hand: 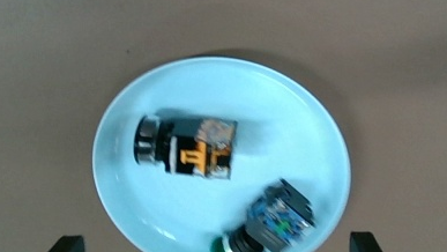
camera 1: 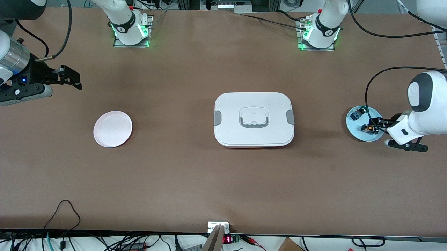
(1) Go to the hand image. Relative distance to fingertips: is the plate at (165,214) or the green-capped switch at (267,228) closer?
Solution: The green-capped switch.
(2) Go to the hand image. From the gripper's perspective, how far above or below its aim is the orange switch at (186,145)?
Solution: Up 0.4 centimetres.
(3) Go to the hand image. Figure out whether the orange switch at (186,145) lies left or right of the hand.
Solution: Left.
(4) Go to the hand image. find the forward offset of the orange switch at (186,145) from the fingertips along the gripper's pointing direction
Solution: Around 13.0 centimetres.
